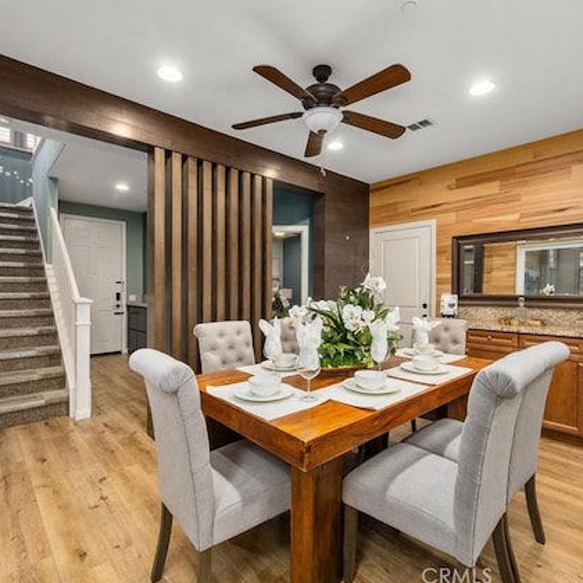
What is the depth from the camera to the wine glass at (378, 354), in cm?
185.3
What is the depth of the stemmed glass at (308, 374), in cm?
161.6
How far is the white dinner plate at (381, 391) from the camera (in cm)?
174.0
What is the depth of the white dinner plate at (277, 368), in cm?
217.9
